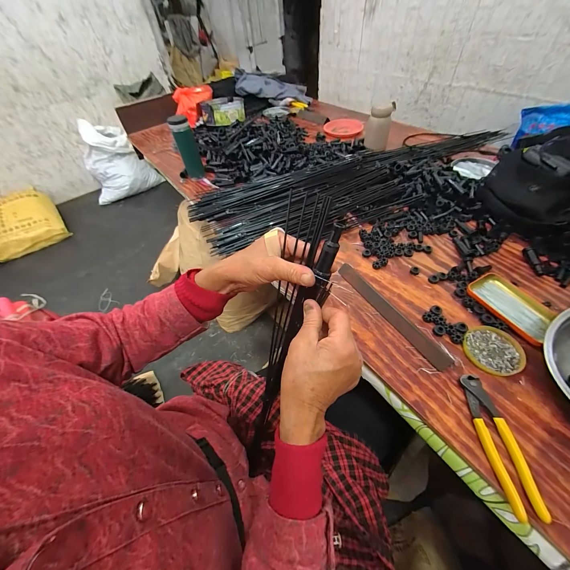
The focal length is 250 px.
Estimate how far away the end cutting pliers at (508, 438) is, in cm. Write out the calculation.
Edges: (468, 375), (542, 521)
Actual size across the line of sight ≈ 22.2 cm
Size in the image = √((542 − 468)² + (521 − 375)²) = 164 px
Depth = focal length × actual size ÷ size in the image = 250 × 22.2 ÷ 164 = 33.8 cm
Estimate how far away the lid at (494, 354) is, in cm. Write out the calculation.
Edges: (464, 336), (525, 367)
Actual size across the line of sight ≈ 11.4 cm
Size in the image = √((525 − 464)² + (367 − 336)²) = 68 px
Depth = focal length × actual size ÷ size in the image = 250 × 11.4 ÷ 68 = 41.9 cm
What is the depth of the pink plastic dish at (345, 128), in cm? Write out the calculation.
Edges: (322, 128), (363, 128)
Actual size across the line of sight ≈ 17.6 cm
Size in the image = 363 − 322 = 41 px
Depth = focal length × actual size ÷ size in the image = 250 × 17.6 ÷ 41 = 107.3 cm
